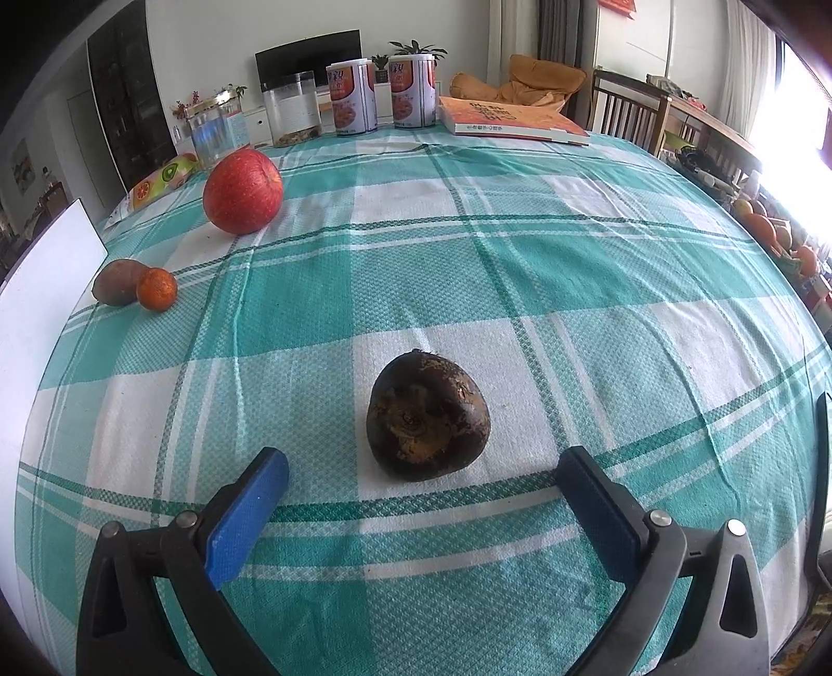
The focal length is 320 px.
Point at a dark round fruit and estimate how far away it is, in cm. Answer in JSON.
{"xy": [429, 421], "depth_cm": 9.6}
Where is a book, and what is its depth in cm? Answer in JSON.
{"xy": [466, 118], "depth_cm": 33.6}
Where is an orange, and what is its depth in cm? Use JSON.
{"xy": [157, 285], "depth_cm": 15.1}
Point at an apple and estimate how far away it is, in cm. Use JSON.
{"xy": [244, 189], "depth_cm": 17.6}
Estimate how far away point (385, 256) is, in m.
0.185
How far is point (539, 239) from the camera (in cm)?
19.3
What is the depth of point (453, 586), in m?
0.085
